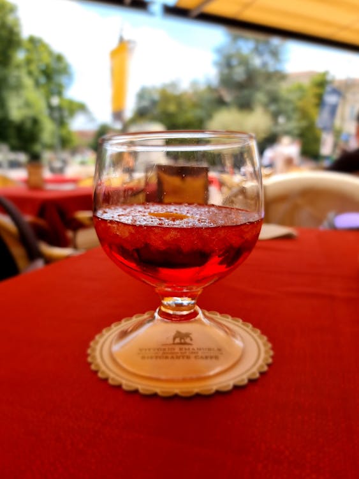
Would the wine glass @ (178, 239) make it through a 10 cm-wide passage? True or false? true
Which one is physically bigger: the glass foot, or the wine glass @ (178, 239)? the wine glass
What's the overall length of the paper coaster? ~8.2 cm
